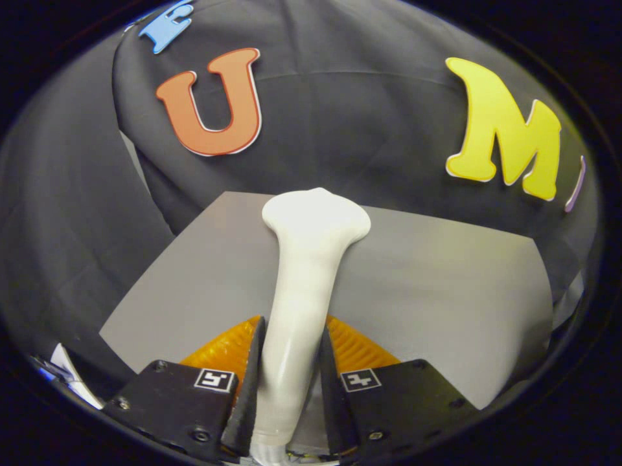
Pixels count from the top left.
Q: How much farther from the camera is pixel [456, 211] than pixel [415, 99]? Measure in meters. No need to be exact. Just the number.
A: 0.14
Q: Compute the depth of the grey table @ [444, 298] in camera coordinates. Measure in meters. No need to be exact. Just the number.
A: 0.12
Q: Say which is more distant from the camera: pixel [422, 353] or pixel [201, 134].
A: pixel [201, 134]
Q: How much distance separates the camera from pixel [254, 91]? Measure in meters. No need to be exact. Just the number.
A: 0.29
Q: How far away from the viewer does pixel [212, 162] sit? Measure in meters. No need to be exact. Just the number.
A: 0.43
